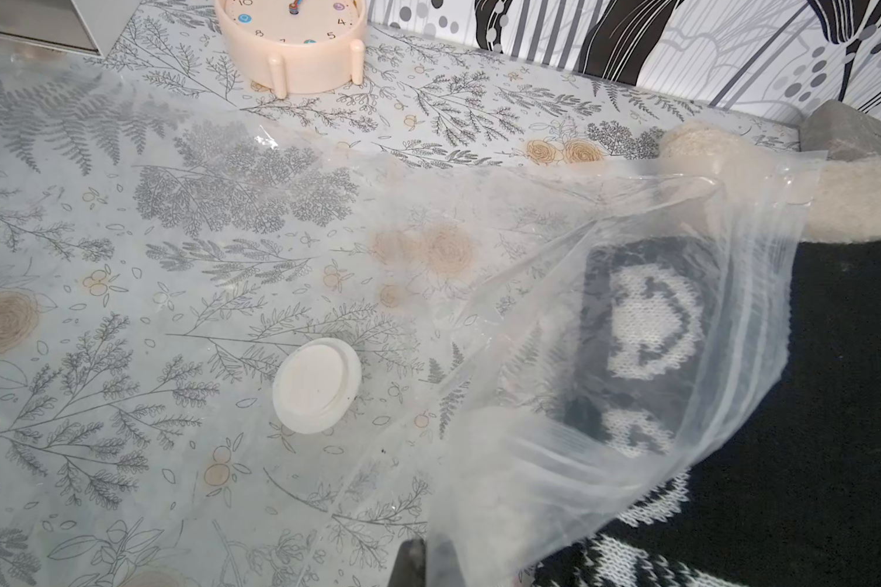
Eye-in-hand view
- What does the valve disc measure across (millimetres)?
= 48
